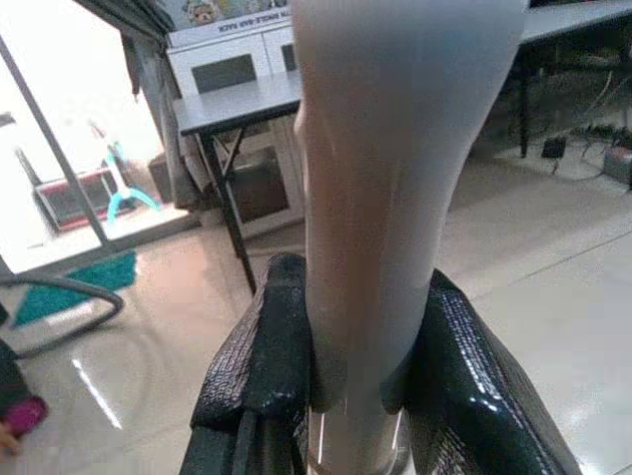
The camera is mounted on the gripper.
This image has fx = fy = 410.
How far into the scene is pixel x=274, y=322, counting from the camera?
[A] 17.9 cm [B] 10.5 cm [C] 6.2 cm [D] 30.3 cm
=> C
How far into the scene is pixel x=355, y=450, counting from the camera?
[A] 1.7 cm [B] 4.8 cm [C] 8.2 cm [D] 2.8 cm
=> C
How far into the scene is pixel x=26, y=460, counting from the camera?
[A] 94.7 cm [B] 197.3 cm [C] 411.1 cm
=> A
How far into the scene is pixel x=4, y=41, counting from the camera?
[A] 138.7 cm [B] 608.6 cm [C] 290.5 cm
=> A
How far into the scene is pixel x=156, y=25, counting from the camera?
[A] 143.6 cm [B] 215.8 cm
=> A
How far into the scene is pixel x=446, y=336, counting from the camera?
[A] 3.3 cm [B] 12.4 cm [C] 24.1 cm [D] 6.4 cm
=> D
